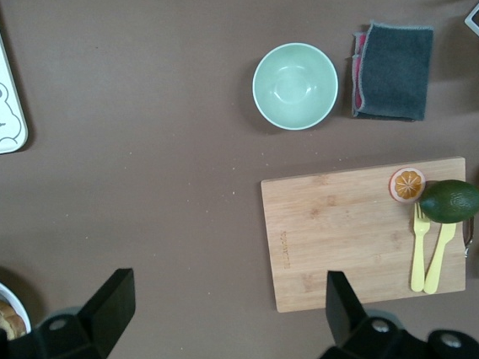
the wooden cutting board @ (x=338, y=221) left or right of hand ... right
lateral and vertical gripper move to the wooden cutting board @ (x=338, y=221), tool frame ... right: 151 mm, down: 83 mm
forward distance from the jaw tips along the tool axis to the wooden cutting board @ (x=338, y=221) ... 361 mm
